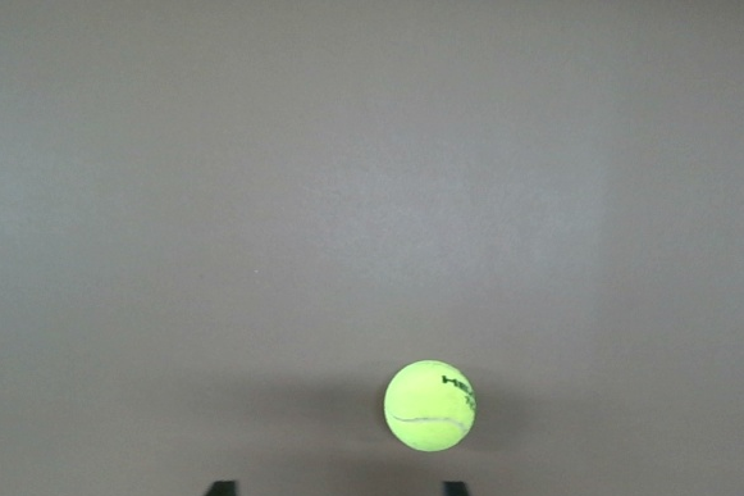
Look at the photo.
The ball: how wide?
6.5 cm.
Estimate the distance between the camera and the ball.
33.8 cm.
